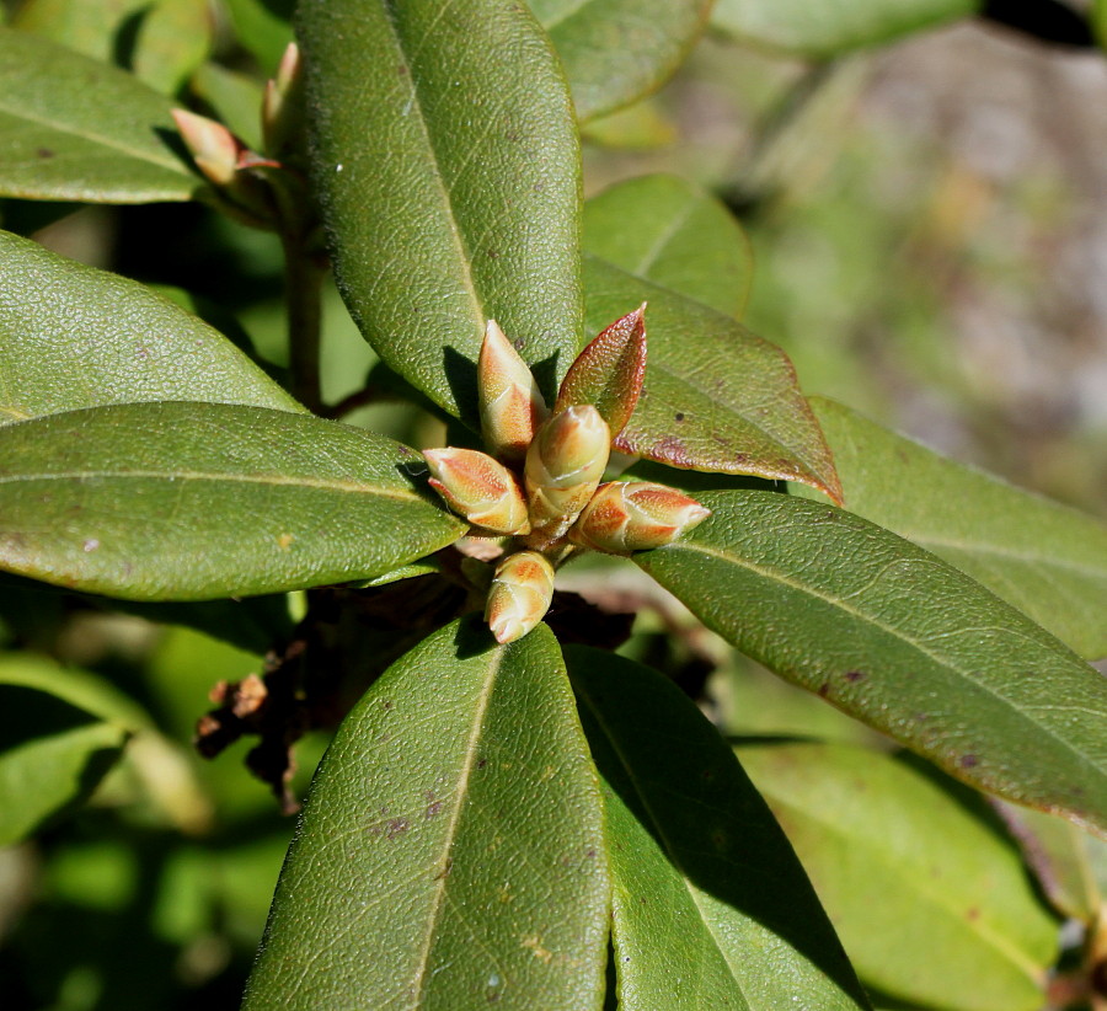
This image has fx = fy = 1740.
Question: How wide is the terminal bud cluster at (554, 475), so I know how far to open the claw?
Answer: About 1.1 inches

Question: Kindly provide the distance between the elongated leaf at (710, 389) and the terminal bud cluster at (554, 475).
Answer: About 1.0 inches

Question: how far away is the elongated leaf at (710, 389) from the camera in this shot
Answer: About 7.1 inches

